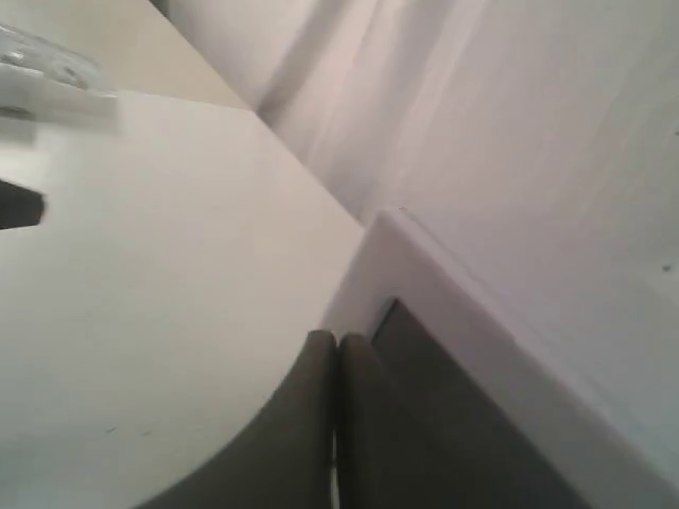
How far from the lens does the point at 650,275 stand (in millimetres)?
697

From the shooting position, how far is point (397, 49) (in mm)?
939

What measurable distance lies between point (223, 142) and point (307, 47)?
0.26m

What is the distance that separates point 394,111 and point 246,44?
0.47m

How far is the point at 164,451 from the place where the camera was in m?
0.47

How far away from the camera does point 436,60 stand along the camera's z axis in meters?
0.89

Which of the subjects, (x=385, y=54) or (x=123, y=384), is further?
(x=385, y=54)

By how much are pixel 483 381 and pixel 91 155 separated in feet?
2.37

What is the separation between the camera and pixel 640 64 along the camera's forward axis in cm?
68.9

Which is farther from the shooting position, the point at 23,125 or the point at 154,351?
the point at 23,125

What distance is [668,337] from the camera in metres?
0.49

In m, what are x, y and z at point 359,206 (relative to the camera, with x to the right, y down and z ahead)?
(0.042, -0.054, 1.039)

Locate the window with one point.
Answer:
[466, 414]

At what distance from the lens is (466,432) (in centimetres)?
42.6

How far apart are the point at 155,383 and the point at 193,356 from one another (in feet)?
0.18

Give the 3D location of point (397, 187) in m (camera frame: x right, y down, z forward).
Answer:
(0.110, -0.086, 0.971)

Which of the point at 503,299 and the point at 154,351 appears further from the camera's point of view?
the point at 154,351

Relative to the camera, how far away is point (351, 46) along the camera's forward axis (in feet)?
3.29
